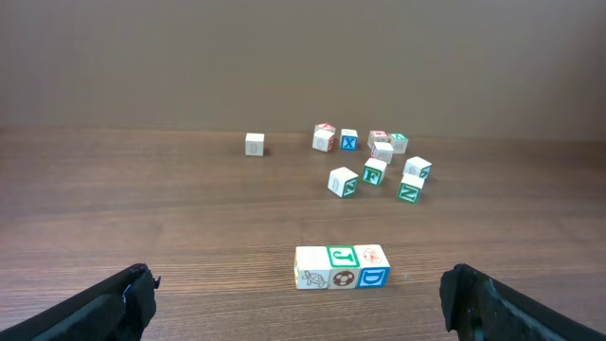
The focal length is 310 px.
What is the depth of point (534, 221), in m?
0.446
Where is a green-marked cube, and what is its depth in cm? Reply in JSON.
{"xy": [375, 166], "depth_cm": 48.3}
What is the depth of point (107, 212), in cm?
37.7
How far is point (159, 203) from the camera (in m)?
0.402
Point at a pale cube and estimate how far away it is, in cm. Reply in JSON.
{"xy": [312, 263], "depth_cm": 29.8}
